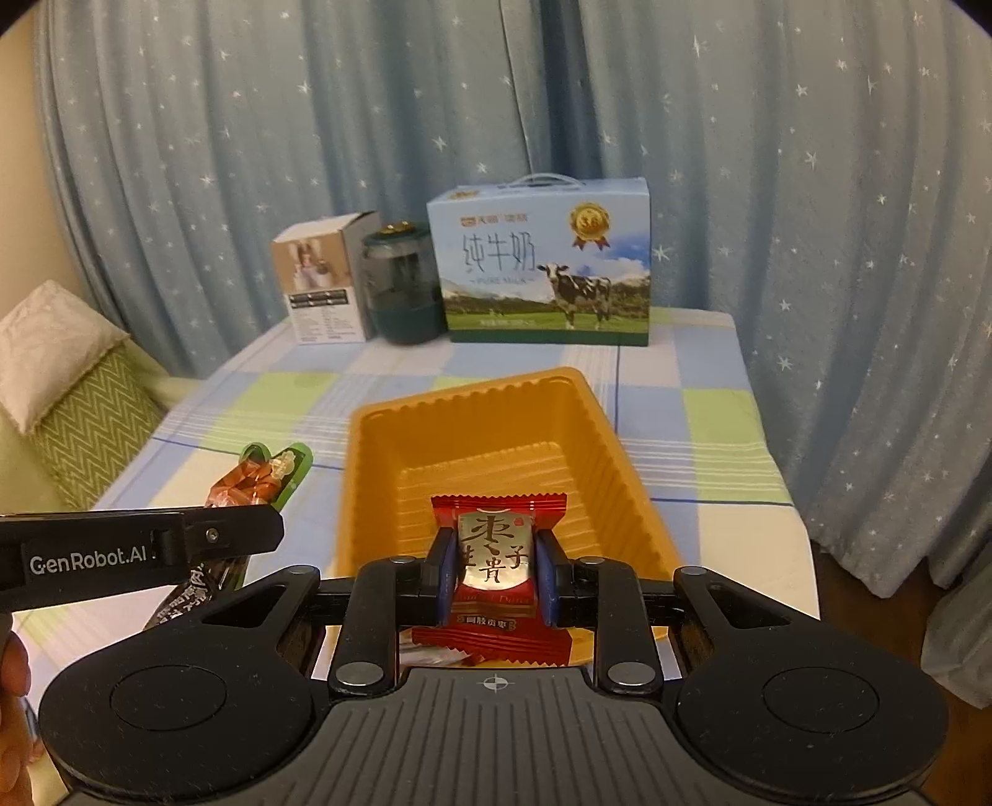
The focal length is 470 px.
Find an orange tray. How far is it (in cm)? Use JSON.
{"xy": [539, 432], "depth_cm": 44.6}
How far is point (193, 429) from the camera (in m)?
0.57
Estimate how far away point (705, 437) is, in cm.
43.2
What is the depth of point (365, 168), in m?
0.72
